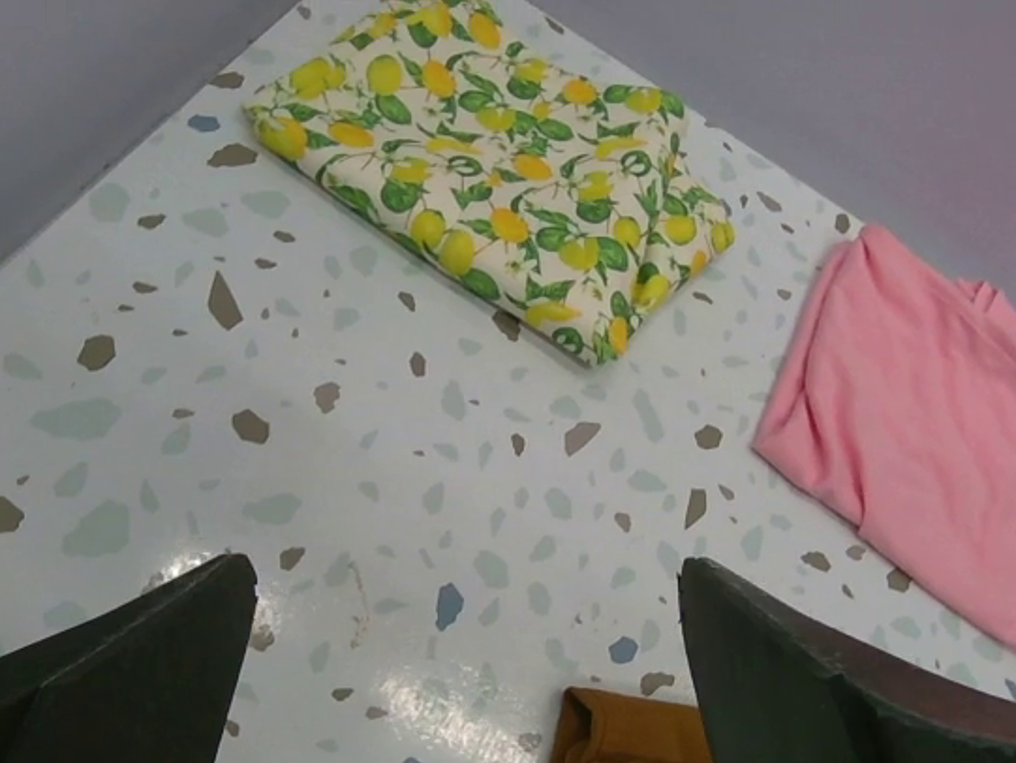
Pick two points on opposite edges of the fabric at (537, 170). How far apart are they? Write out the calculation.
Real span ≈ 24.3 cm
Endpoints: (340, 37), (692, 274)
Apparent span = sqrt((692 - 340)^2 + (274 - 37)^2) = 424 px
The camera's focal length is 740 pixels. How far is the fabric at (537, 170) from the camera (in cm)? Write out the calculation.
Depth = focal length * real span / apparent span = 740 * 24.3 / 424 = 42.4 cm
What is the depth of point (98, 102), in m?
0.36
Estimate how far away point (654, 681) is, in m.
0.35
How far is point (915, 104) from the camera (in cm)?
47.0
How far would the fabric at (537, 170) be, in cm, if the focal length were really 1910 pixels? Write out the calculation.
Depth = focal length * real span / apparent span = 1910 * 24.3 / 424 = 109.5 cm
